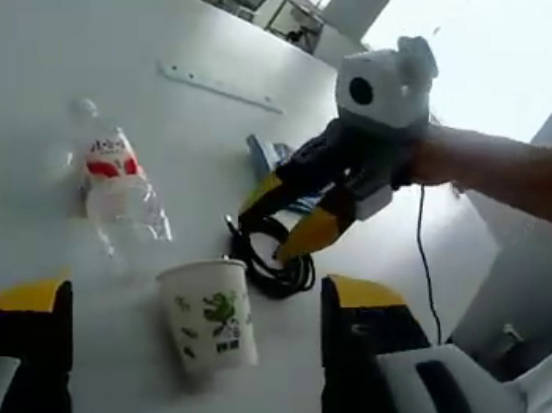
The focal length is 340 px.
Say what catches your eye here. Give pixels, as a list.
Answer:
- clear bottle (115,185)
- black cable (275,264)

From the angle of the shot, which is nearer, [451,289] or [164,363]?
[164,363]

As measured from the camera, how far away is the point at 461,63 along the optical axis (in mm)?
2192

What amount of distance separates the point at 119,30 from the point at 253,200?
1.487 feet

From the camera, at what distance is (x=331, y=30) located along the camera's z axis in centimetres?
156.6

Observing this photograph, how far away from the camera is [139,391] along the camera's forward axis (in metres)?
0.20

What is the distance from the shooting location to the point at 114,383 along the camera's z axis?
0.19 m

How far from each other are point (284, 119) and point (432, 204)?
0.67 meters

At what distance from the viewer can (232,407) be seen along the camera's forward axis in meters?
0.24

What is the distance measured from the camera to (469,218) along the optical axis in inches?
55.80

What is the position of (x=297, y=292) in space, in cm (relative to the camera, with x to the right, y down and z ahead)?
(2.6, 9.6, 36.4)

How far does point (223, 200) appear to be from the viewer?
390mm

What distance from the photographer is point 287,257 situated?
238 mm

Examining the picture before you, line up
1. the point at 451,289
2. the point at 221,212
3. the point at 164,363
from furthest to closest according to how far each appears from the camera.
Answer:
the point at 451,289
the point at 221,212
the point at 164,363

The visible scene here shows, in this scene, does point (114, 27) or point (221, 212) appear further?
point (114, 27)

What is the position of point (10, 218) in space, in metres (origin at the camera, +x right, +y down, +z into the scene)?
(-0.202, 0.020, 0.199)

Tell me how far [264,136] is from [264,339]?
0.36 metres

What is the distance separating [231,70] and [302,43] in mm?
2650
